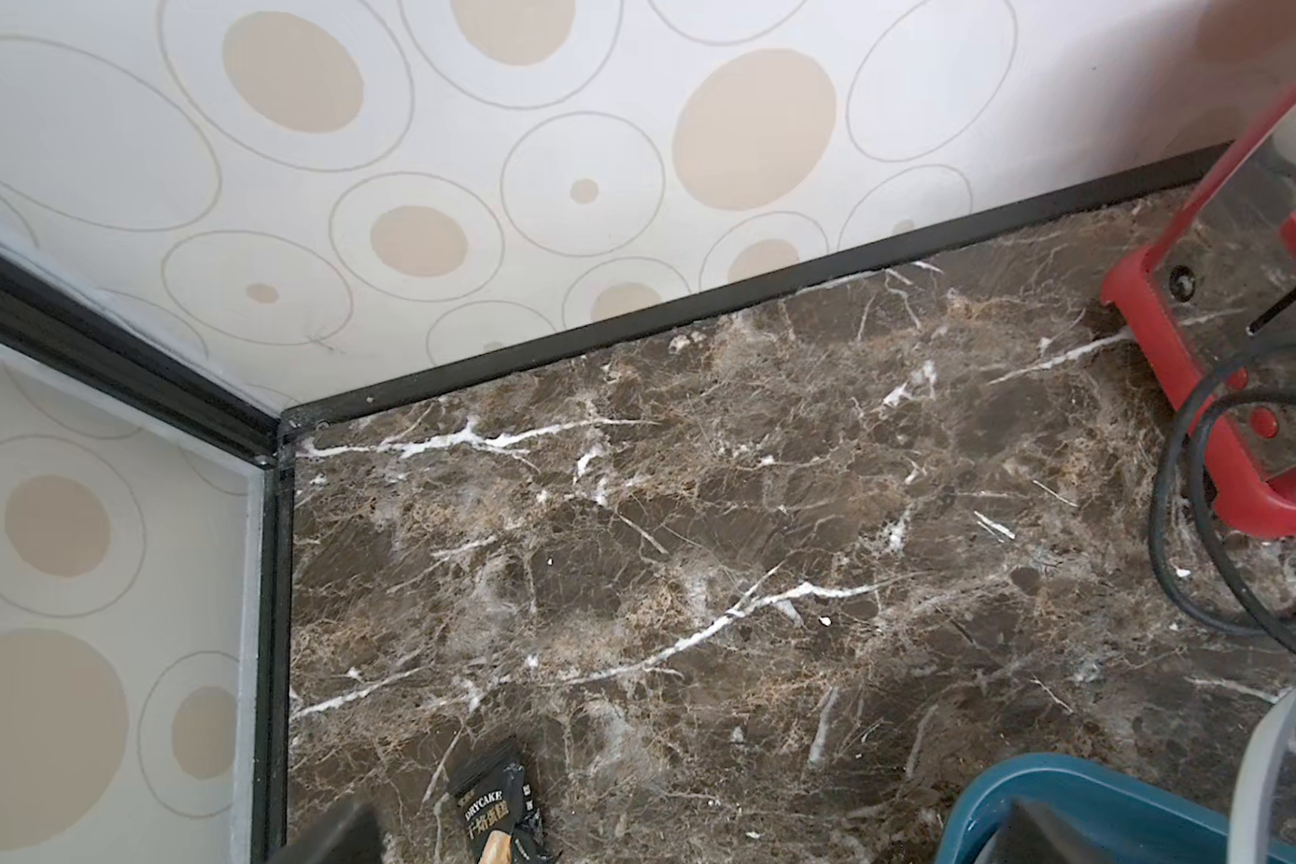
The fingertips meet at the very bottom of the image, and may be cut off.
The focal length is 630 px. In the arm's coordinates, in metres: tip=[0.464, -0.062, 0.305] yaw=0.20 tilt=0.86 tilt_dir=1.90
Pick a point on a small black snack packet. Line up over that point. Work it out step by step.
Small black snack packet: pixel (495, 798)
Where the gripper would land: (765, 771)
Error right in the image ≈ -0.154 m
Error up in the image ≈ -0.013 m
Image right, in the arm's axes = (cos(yaw), sin(yaw)) = (cos(0.20), sin(0.20)) = (0.980, 0.199)
Image up, in the arm's axes = (-sin(yaw), cos(yaw)) = (-0.199, 0.980)
Move = error right · image right + error up · image up = -0.154 · (0.980, 0.199) + (-0.013) · (-0.199, 0.980) = (-0.148, -0.043) m
Goal = tip + move = (0.464, -0.062) + (-0.148, -0.043) = (0.316, -0.105) m
Distance to move = √((-0.148)² + (-0.043)²) = 0.154 m
Lined up before the move (within 0.02 m)? 0.154 ≥ 0.02, so no
